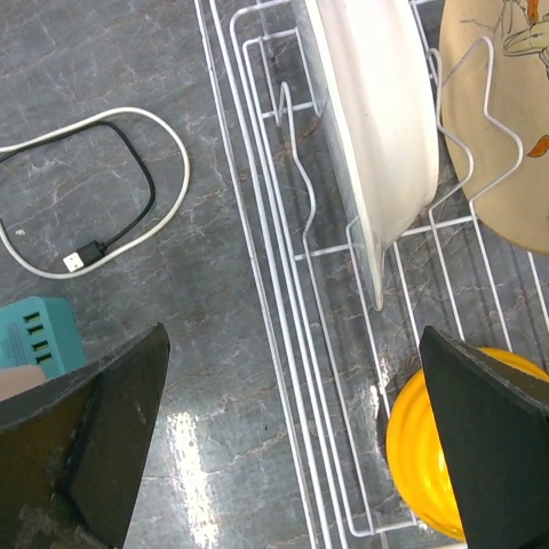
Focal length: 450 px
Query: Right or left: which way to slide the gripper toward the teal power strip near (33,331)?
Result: left
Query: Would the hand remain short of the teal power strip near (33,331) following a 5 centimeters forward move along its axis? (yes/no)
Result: Yes
